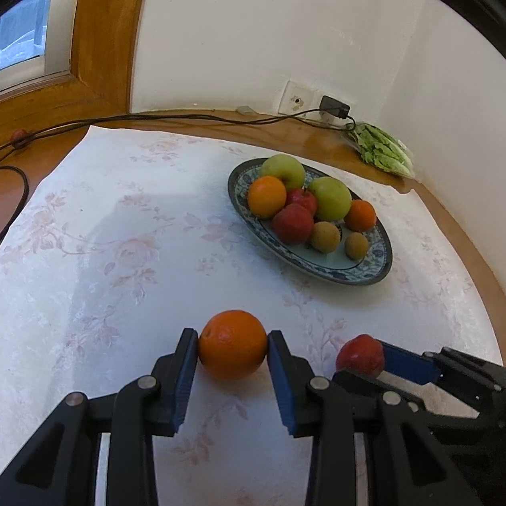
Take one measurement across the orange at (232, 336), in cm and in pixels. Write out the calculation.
True size: about 3.4 cm
Endpoints: (232, 310), (232, 380)
Apparent size = 380 - 310 = 70 px
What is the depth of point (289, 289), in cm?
17.5
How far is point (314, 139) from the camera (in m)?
0.434
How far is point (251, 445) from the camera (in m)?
0.107
